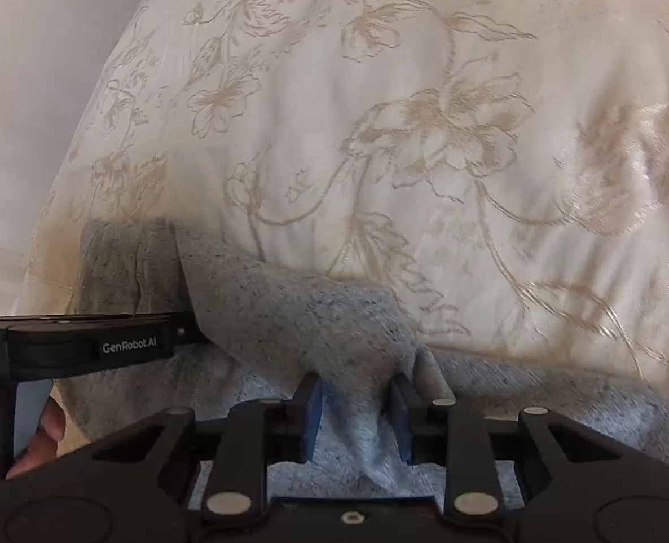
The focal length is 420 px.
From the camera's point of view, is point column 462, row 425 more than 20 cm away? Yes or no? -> No
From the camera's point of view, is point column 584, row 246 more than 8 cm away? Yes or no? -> Yes
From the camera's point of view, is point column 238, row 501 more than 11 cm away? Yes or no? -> No
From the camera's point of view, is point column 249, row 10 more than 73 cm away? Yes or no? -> No
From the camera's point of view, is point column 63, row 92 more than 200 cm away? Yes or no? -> No
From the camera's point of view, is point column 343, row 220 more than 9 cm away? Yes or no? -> Yes
